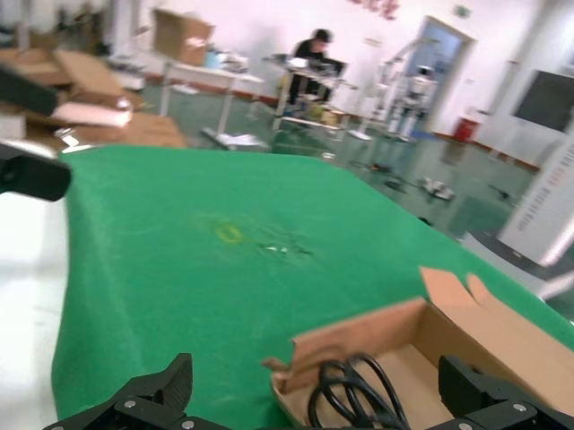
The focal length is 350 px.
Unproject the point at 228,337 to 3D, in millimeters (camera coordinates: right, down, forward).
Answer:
(-55, 109, 319)

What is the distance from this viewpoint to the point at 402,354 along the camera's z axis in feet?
1.180

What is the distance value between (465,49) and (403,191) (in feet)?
13.255

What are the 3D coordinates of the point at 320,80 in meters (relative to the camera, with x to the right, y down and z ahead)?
(0.405, -1.756, 4.488)

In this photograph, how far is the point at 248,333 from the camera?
1.079 feet

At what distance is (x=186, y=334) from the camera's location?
307mm

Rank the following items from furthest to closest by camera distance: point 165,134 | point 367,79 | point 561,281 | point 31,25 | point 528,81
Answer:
point 528,81 > point 367,79 > point 31,25 > point 561,281 > point 165,134

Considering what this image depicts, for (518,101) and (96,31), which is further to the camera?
(518,101)

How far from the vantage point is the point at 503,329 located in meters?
0.448

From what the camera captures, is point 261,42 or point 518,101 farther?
point 518,101

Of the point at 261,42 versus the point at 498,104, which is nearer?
the point at 261,42

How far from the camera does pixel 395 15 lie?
5.257 metres

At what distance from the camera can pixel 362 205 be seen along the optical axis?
2.324ft

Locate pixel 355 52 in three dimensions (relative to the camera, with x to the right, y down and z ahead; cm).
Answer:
(101.0, -250.2, 529.9)

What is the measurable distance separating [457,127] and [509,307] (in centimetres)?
719.6

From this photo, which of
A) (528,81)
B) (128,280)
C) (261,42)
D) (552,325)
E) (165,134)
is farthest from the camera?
(528,81)

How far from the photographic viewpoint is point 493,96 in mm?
6737

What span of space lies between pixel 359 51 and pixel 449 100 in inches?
88.54

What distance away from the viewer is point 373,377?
322mm

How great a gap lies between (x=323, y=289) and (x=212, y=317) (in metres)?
0.146

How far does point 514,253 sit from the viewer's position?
2117mm

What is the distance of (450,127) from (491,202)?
2943 millimetres

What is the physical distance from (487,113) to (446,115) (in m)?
0.951
